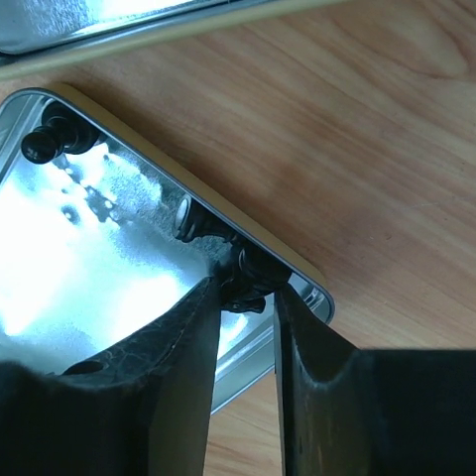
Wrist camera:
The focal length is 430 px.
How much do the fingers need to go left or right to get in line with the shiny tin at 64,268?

2.6 in to the left

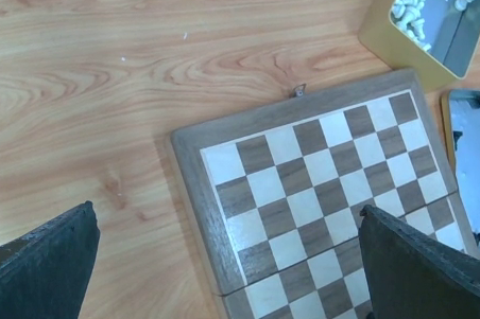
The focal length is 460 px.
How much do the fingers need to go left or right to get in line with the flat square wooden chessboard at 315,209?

3.1 in to the right

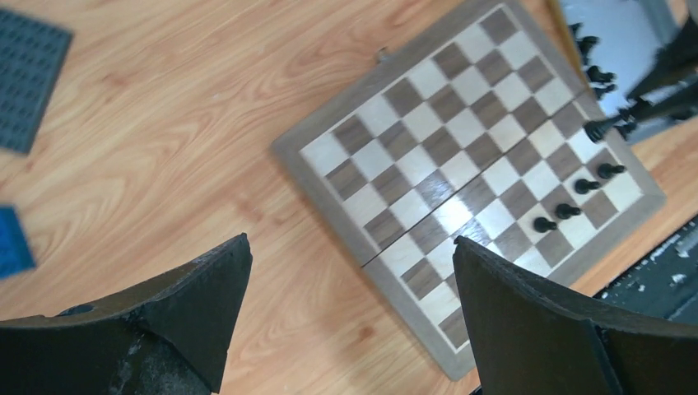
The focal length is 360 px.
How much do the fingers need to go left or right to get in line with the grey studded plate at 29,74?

12.0 in to the left

